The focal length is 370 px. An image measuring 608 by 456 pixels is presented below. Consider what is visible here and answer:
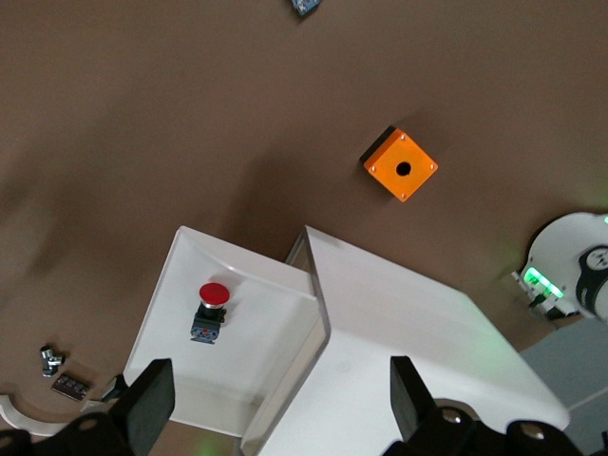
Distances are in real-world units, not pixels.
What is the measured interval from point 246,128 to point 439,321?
0.403 meters

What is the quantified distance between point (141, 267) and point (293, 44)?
44.6 cm

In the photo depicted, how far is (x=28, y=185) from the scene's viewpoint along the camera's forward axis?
565 mm

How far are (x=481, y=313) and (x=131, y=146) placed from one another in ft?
2.134

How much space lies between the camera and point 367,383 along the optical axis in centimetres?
39.8

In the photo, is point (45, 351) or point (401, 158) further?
point (45, 351)

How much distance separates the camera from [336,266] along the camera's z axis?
1.741 feet

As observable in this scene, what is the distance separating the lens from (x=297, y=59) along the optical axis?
51.4cm

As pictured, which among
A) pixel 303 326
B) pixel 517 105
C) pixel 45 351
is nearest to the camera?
pixel 303 326

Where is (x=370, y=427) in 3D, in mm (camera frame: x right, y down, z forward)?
(76, 235, 433)

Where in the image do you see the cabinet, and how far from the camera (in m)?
[418, 342], 0.440 m

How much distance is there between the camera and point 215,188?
59.1 centimetres

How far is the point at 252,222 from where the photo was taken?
0.622m

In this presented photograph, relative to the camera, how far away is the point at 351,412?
16.39 inches

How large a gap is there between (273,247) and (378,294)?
216 millimetres

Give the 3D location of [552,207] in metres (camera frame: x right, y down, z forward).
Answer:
(0.440, -0.039, 0.651)

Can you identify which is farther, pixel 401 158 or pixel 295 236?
pixel 295 236

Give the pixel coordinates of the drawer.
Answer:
[161,313]

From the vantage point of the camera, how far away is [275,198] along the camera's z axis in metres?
0.606
